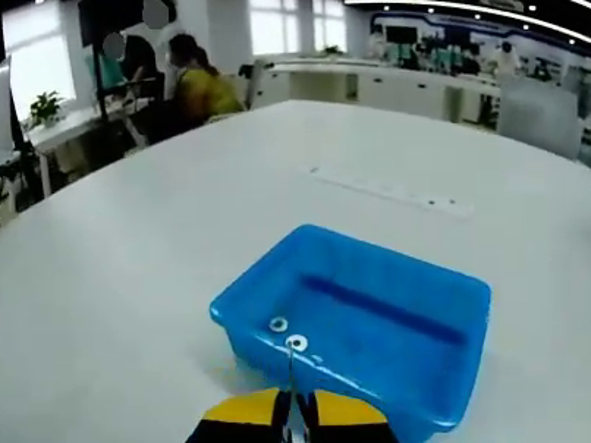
What depth would a depth sensor at the camera report for the spot at pixel 245,131?
Roughly 30.0 inches
In terms of distance to the camera, which is greater: the spot at pixel 464,431 or the spot at pixel 76,154?
The spot at pixel 76,154
How far is the spot at pixel 172,261 from where the picture was taken?
Roughly 12.7 inches
